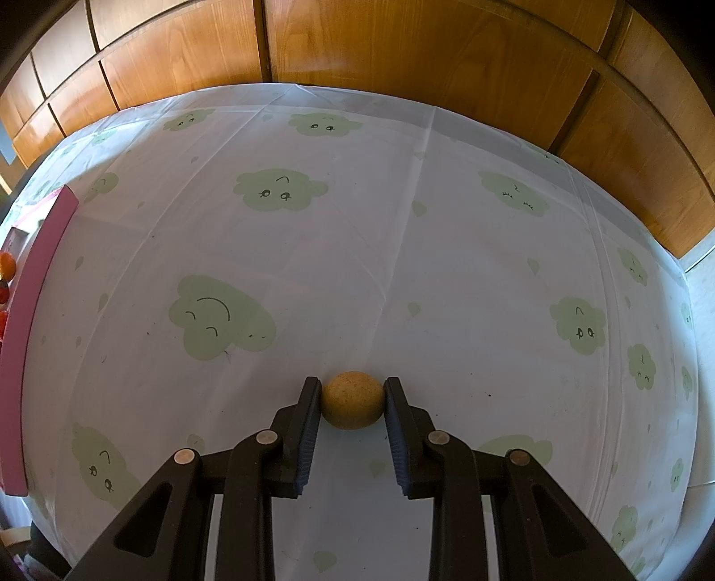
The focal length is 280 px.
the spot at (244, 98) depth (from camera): 0.22 meters
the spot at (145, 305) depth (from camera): 0.13 meters
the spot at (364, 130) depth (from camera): 0.20 meters
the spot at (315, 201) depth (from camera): 0.16 meters
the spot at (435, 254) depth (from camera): 0.15 meters
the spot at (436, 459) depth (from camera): 0.07 meters
